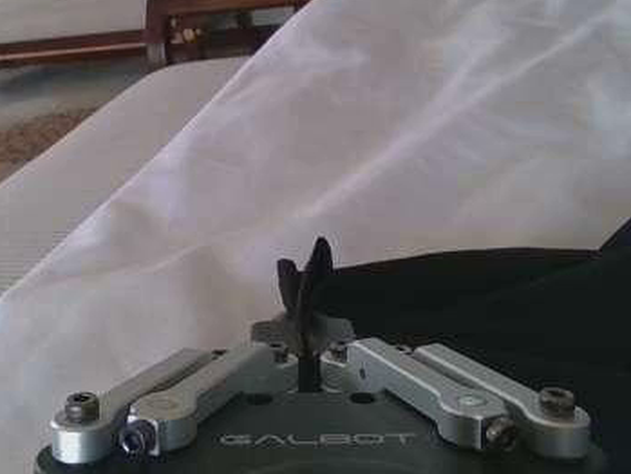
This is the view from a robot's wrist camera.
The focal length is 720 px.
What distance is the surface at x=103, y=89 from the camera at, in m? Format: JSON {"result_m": 3.049}
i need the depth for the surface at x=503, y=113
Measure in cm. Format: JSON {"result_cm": 42.8}
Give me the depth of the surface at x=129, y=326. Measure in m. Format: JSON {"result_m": 0.248}
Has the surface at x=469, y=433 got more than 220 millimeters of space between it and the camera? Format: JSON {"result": false}
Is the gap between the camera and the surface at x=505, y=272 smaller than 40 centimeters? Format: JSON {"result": true}
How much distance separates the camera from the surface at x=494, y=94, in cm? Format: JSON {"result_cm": 45.7}
